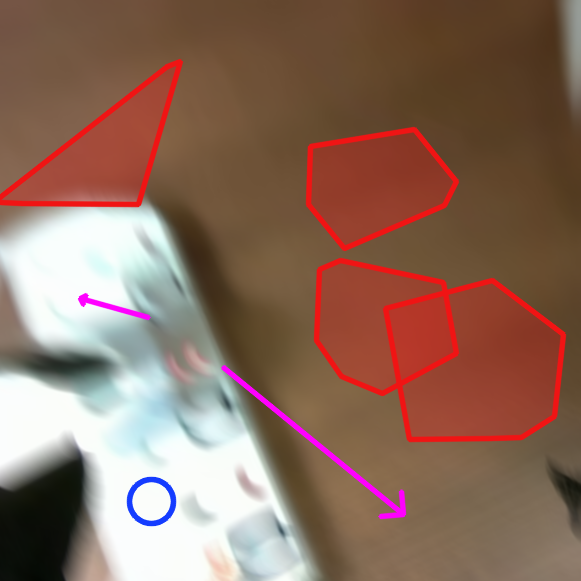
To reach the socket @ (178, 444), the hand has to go left.
